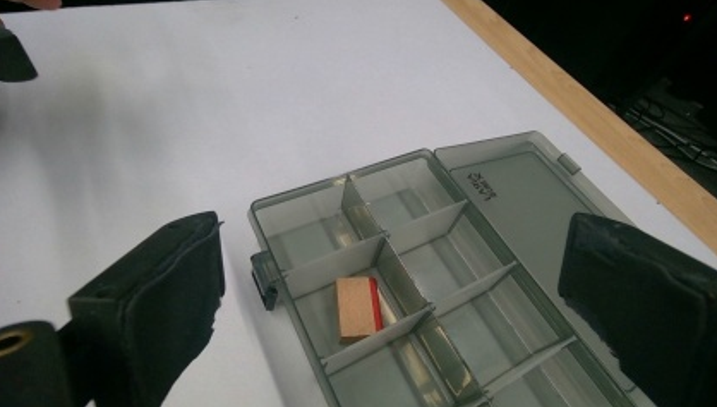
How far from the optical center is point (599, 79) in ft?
4.175

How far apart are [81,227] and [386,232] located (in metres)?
0.194

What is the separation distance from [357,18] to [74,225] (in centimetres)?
35.2

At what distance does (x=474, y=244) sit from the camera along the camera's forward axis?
0.884 feet

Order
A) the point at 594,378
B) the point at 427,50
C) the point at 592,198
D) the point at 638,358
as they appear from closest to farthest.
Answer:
the point at 638,358 → the point at 594,378 → the point at 592,198 → the point at 427,50

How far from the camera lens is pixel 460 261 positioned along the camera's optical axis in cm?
26.1

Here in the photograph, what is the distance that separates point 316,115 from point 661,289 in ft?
0.961

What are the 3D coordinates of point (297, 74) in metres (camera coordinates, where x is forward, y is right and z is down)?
(0.356, -0.058, -0.123)

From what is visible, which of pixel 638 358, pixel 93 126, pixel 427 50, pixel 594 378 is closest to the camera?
pixel 638 358

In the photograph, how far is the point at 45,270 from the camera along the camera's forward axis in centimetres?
21.7

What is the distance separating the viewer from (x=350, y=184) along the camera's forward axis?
0.778 feet

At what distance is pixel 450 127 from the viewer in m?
0.345

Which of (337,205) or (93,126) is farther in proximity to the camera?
(93,126)

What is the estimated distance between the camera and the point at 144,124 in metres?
0.292

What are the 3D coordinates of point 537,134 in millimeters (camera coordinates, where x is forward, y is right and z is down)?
(334, 161, -62)

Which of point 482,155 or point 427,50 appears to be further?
point 427,50

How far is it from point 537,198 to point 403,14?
28.8 centimetres

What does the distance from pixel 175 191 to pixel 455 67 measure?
0.307m

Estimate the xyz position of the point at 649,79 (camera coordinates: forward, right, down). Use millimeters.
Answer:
(1210, 951, -404)

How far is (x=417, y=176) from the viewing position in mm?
289

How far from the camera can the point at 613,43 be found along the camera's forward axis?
1186 millimetres

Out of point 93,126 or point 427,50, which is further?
point 427,50

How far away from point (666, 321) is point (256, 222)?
0.182 m
